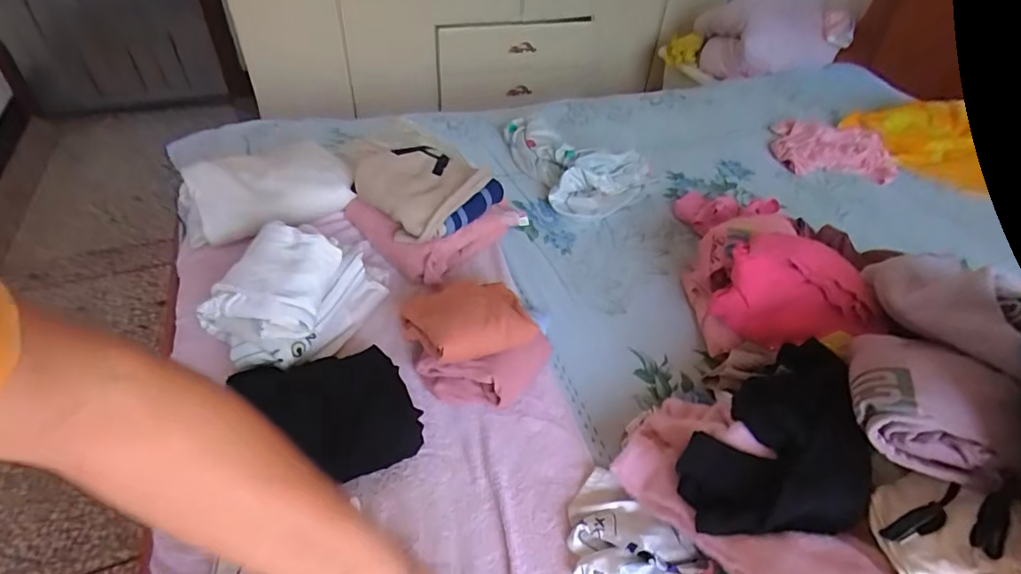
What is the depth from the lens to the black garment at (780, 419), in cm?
64.4
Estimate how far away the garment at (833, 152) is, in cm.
154.0
